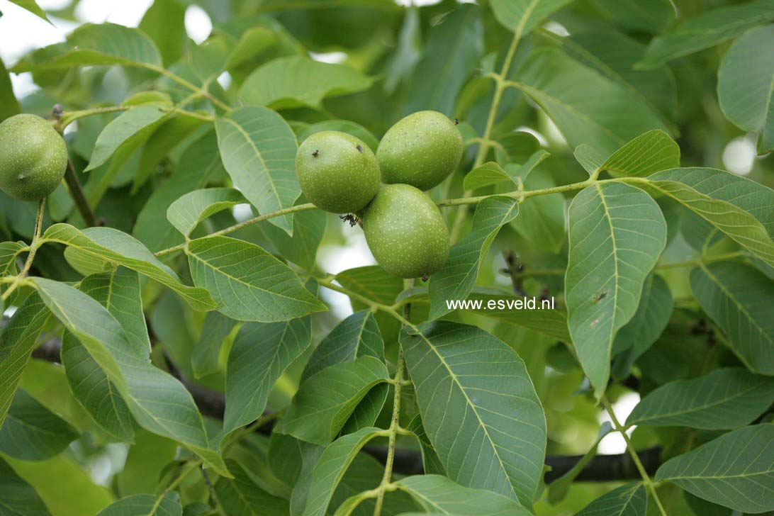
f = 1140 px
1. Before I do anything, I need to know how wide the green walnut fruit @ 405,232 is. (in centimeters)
3.8
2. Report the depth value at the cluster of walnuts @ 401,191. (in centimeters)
55.9
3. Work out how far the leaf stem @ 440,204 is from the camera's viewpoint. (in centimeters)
58.7
